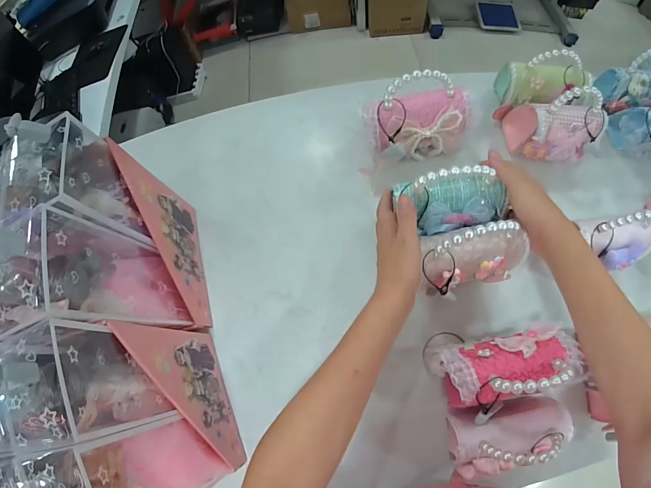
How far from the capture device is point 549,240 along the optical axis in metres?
0.375

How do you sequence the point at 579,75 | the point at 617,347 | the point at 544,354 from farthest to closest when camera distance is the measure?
1. the point at 579,75
2. the point at 544,354
3. the point at 617,347

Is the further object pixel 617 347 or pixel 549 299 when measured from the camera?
pixel 549 299

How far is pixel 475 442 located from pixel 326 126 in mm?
488

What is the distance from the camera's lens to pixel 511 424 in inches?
14.82

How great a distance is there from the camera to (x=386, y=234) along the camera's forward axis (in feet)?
1.481

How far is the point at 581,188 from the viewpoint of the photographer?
0.553 m

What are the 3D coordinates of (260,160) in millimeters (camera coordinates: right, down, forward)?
(-100, -128, 584)

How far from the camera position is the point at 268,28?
1.972 meters

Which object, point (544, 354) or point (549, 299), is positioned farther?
point (549, 299)

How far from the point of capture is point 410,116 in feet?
1.646

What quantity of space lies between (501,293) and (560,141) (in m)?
0.252

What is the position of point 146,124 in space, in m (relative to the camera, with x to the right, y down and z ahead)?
(-0.714, -0.487, 1.386)

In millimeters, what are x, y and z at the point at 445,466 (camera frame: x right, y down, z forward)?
(165, 314, 470)

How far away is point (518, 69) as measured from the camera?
0.506 meters

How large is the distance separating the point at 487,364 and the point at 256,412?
325mm

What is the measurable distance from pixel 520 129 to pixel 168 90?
182.2cm

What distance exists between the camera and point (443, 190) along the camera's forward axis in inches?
17.89

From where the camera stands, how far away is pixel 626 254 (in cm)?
42.3

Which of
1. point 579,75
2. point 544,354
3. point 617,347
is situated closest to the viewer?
point 617,347

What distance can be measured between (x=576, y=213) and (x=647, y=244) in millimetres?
146

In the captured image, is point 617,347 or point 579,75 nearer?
point 617,347

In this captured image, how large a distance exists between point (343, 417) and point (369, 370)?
55 mm
